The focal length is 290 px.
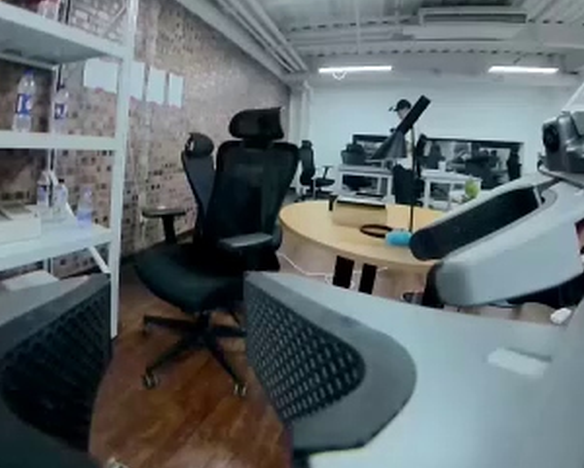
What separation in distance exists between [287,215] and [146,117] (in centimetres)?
146.1

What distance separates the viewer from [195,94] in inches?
101.14

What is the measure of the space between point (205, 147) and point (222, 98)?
155.3 cm

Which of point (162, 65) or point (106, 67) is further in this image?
point (162, 65)

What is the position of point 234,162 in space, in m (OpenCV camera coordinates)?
(-0.278, -0.350, 1.446)

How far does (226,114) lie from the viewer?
3.34 meters

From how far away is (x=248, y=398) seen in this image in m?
1.24

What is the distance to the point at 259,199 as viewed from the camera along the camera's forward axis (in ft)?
4.38

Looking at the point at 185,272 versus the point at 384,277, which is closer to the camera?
the point at 185,272

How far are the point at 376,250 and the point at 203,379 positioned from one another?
89.0 centimetres

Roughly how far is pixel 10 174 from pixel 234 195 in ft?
3.84

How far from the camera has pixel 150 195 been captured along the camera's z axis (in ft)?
7.35

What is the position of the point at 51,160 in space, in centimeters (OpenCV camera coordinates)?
(-127.8, -32.5, 120.6)

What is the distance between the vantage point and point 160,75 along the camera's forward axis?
1.98 m

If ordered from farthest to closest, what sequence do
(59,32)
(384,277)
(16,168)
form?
(384,277) → (16,168) → (59,32)

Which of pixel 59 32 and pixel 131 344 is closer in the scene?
pixel 59 32

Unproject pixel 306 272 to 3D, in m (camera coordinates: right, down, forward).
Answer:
(0.123, 0.315, 2.628)

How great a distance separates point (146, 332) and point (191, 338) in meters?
0.33

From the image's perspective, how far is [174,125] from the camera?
2340 mm

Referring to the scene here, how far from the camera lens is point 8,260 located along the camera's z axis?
2.251 ft

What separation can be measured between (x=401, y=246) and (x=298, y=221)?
1.355 feet

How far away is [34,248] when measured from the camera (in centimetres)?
78.0

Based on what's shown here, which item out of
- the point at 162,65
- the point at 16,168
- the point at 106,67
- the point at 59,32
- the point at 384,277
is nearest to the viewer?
the point at 59,32
